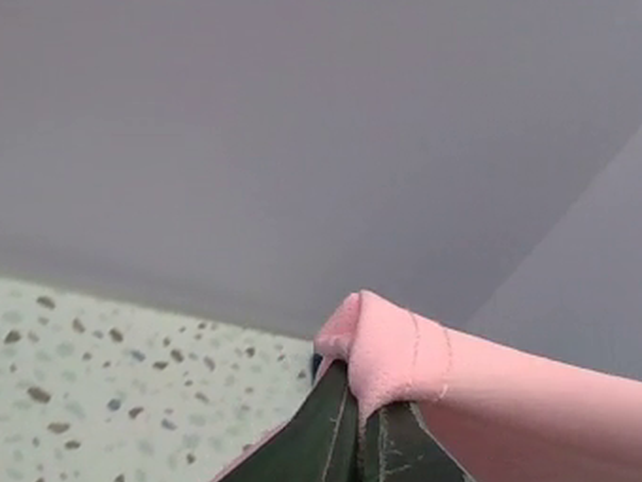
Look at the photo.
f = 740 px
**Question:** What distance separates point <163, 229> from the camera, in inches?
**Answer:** 33.7 inches

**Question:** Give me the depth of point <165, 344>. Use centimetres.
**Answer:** 84.6 centimetres

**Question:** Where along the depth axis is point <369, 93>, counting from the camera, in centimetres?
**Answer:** 83.4 centimetres

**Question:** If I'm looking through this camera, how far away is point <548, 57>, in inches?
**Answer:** 34.9 inches

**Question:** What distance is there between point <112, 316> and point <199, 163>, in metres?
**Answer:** 0.193 metres

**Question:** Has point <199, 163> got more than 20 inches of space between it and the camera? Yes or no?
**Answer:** yes

